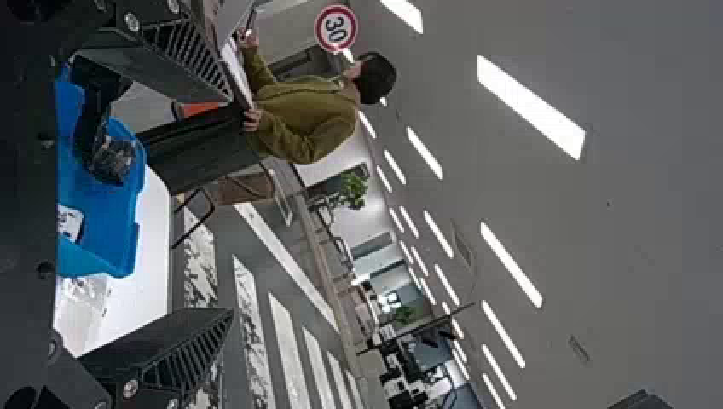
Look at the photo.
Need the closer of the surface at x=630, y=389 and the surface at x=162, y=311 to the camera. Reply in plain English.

That would be the surface at x=162, y=311.

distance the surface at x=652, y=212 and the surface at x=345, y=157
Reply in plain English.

~6.75 m

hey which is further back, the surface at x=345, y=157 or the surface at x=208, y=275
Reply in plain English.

That would be the surface at x=345, y=157.

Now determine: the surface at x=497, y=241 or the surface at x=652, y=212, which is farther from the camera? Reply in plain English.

Probably the surface at x=497, y=241.

